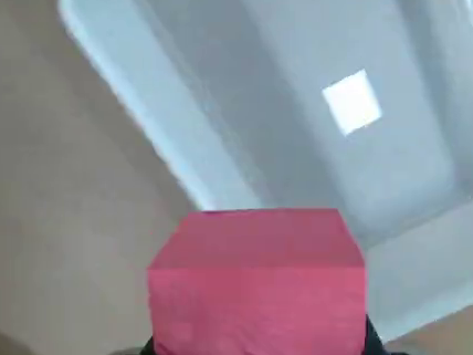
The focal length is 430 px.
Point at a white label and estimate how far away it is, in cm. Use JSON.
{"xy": [351, 101], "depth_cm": 35.5}
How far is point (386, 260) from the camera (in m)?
0.407
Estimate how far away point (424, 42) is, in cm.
34.0
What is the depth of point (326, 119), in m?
0.360
